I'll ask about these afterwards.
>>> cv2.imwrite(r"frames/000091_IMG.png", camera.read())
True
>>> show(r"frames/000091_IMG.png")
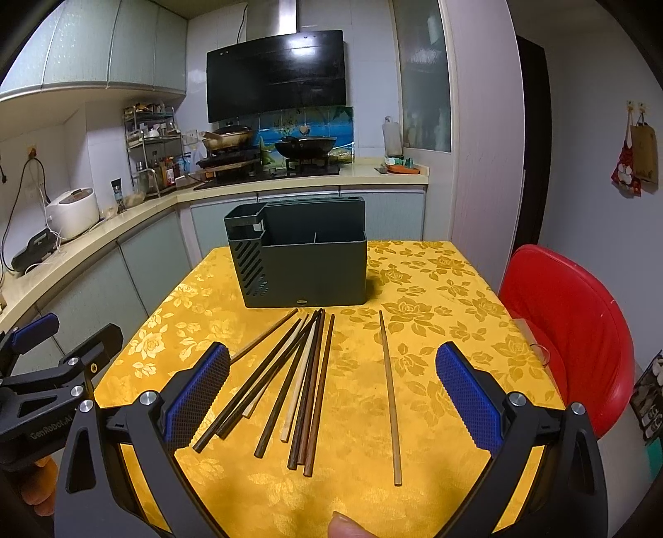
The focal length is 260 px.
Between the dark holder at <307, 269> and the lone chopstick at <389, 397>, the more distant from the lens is the dark holder.
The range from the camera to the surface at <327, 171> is 117.6cm.
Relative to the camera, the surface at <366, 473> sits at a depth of 18.4cm.
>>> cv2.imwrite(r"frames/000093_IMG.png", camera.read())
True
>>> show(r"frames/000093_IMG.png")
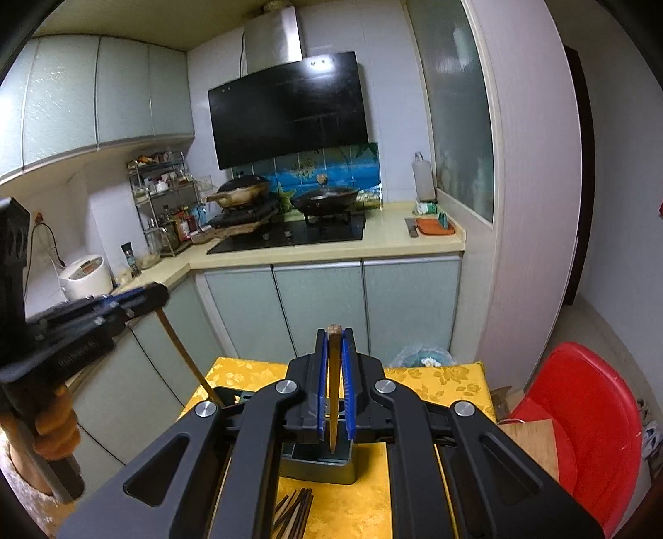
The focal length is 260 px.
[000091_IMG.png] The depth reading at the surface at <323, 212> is 38.6cm.
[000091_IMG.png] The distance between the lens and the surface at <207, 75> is 106.3cm.
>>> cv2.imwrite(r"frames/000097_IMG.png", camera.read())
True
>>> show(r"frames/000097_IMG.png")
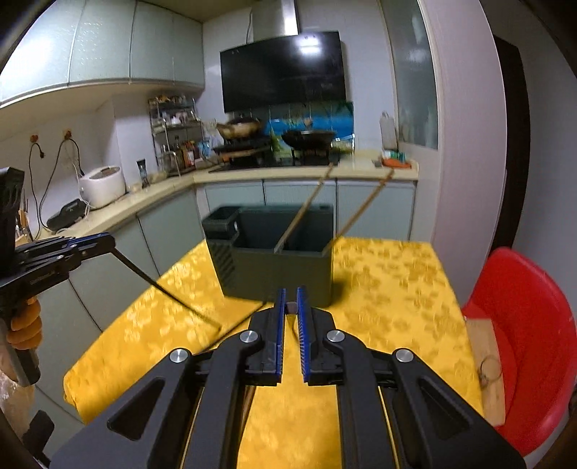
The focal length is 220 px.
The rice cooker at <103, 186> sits 83.4cm from the camera.
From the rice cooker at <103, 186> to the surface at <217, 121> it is 103.2cm.
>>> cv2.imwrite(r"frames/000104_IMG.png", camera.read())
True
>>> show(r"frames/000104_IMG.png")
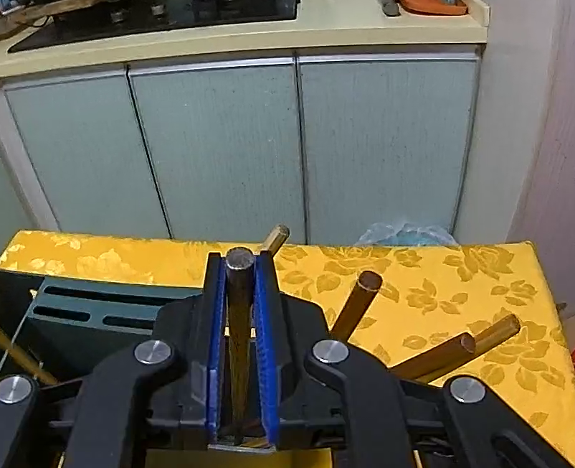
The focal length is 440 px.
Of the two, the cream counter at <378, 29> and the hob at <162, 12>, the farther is the hob.
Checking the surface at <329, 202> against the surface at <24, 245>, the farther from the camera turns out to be the surface at <329, 202>.
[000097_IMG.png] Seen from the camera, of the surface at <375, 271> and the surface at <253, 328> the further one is the surface at <375, 271>.
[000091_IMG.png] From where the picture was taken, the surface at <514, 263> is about 69.4cm away.
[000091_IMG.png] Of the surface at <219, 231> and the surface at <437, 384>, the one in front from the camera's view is the surface at <437, 384>.
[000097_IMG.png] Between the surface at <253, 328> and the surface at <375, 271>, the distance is 41.4cm.
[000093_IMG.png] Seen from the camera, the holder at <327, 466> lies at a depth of 26.3cm.
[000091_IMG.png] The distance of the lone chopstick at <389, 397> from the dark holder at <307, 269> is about 22.1cm.
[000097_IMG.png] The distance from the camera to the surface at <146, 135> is 115.0cm.
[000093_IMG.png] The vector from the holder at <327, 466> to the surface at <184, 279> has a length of 107.2cm.
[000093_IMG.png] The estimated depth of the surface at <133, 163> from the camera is 96.8cm.
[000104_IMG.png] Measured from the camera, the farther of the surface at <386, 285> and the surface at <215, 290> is the surface at <386, 285>.
